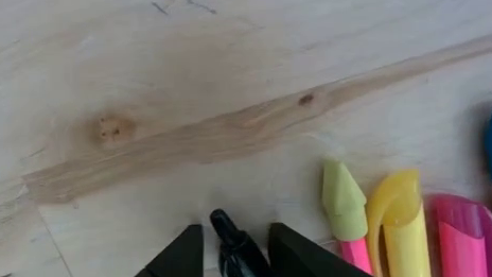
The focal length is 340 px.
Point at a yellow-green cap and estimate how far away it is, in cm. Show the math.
Position in the image: (343, 197)
Edges: (343, 164), (346, 240)
Size in the image = √((346 - 343)² + (240 - 164)²) = 76 px
Actual size ≈ 2.5 cm
Distance from the camera = focal length · actual size / size in the image = 340 · 2.5 / 76 = 11.2 cm
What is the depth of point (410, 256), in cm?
11.0
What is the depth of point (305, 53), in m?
0.10
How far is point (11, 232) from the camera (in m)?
0.12
